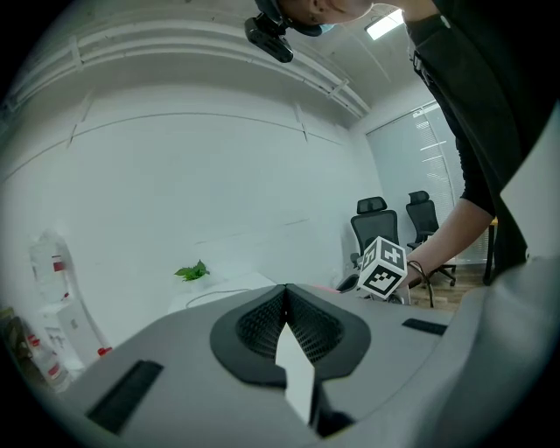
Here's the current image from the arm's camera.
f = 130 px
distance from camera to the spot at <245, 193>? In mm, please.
1020
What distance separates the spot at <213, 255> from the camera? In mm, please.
853
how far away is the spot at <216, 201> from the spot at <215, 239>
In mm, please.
273
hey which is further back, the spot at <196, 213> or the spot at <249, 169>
spot at <249, 169>
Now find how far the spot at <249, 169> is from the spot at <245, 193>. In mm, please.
226
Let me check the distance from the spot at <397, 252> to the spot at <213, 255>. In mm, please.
975
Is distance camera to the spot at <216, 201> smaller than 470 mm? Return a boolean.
false
